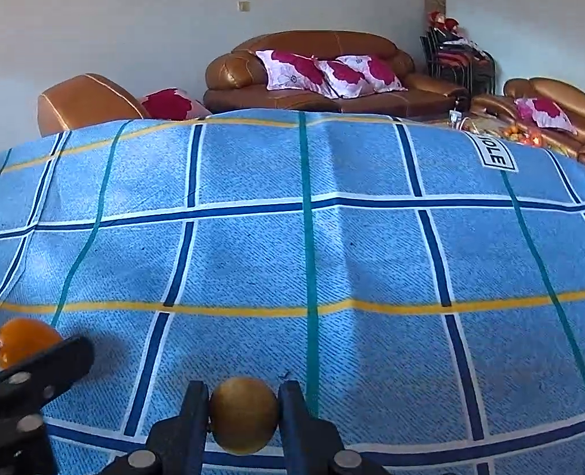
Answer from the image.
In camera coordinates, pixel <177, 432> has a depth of 8 cm.
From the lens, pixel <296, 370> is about 15 cm away.
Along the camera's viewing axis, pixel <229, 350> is 16 cm out.
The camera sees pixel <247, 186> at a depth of 23 cm.
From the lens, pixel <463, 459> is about 11 cm away.
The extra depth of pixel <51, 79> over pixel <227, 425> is 164 cm.
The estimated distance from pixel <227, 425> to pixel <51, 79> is 249 cm.
